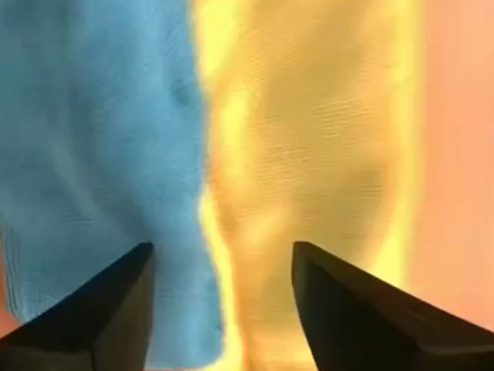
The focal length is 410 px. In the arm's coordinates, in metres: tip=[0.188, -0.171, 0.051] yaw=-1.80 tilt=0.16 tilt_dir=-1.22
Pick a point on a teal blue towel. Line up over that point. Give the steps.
Teal blue towel: at (26, 44)
Spot straight below the gripper: (193, 194)
Error right in the image ≈ -0.054 m
Error up in the image ≈ 0.057 m
Image right, in the arm's axes = (cos(yaw), sin(yaw)) = (cos(-1.80), sin(-1.80)) = (-0.227, -0.974)
Image up, in the arm's axes = (-sin(yaw), cos(yaw)) = (0.974, -0.227)
Move = error right · image right + error up · image up = -0.054 · (-0.227, -0.974) + 0.057 · (0.974, -0.227) = (0.068, 0.040) m
Goal = tip + move = (0.188, -0.171) + (0.068, 0.040) = (0.256, -0.131) m
Distance to move = √(0.068² + 0.040²) = 0.079 m
Lined up already (within 0.02 m)? 0.079 ≥ 0.02, so no
